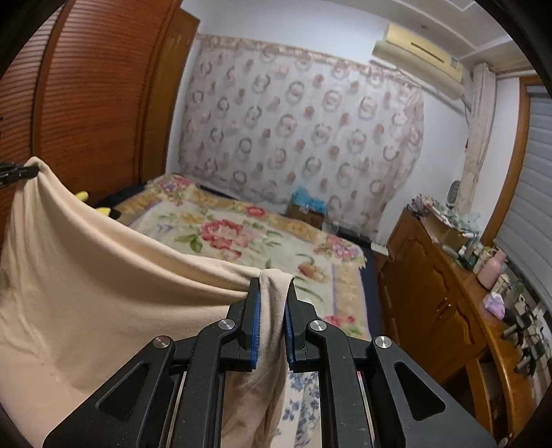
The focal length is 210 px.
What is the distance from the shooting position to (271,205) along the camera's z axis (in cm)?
203.0

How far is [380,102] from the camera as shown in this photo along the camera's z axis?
54.50 inches

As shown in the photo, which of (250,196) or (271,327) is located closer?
(271,327)

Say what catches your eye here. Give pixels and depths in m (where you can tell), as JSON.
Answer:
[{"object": "wooden sideboard", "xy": [449, 303]}, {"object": "beige garment", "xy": [104, 293], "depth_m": 0.114}]

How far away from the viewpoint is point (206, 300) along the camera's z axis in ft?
0.377

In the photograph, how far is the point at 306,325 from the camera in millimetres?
78

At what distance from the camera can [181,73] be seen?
1.564m

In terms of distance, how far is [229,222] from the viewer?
1.131m

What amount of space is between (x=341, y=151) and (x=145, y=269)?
1.835 meters

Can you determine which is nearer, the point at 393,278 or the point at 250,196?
the point at 393,278

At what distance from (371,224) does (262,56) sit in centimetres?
184.4

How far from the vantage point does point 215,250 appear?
0.895m

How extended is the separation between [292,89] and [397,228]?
1.591m

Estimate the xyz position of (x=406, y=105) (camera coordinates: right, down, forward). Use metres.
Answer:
(1.162, -1.051, 1.312)

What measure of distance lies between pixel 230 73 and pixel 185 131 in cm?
75.4

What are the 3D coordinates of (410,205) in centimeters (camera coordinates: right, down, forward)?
(127.7, -21.2, 163.3)

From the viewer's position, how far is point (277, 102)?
162.3 cm

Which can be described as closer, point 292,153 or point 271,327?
point 271,327
